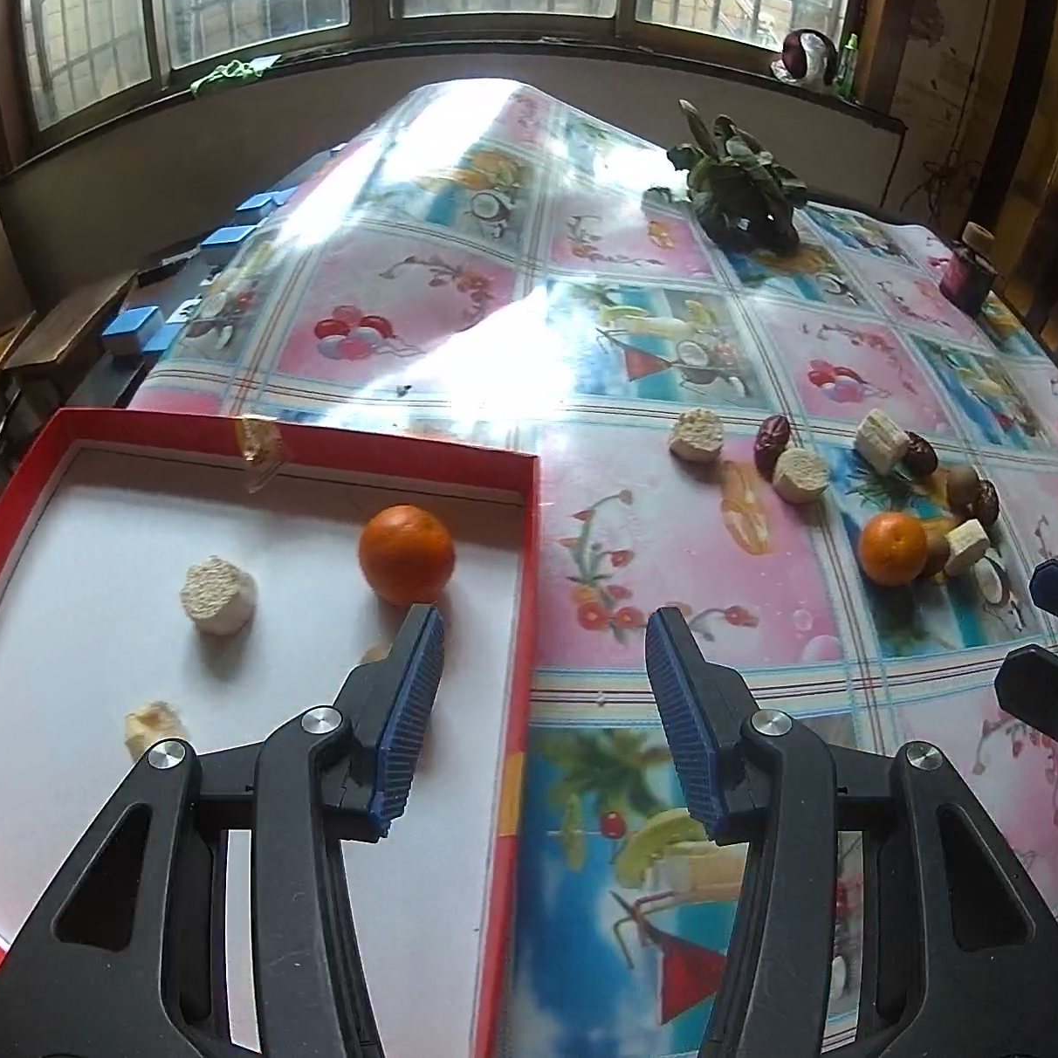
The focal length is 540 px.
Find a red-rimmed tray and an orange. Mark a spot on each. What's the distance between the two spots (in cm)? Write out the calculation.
Red-rimmed tray: at (85, 496), depth: about 20.0 cm
Orange: at (406, 547), depth: about 17.3 cm
Gap in the image plane: about 18.7 cm
Depth gap = 20.0 - 17.3 = 2.7 cm
Total distance = sqrt(gap in the image plane^2 + depth gap^2) = sqrt(18.7^2 + 2.7^2) = 18.9 cm
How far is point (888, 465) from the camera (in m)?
0.241
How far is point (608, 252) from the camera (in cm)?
38.5
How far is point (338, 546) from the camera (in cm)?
20.3
